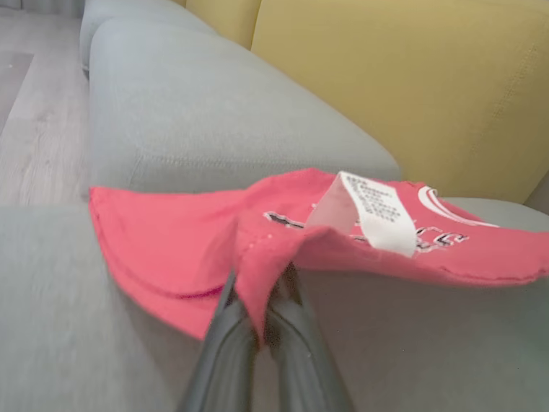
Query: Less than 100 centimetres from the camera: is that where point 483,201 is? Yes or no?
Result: yes
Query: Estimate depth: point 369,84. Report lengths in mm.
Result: I'd say 896 millimetres.
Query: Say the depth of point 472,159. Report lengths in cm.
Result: Roughly 69.4 centimetres.
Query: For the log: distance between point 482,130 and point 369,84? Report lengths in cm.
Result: approx 31.8 centimetres
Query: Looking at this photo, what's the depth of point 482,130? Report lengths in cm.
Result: I'd say 66.8 centimetres.
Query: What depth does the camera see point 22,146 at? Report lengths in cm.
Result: It's roughly 104.6 centimetres from the lens.
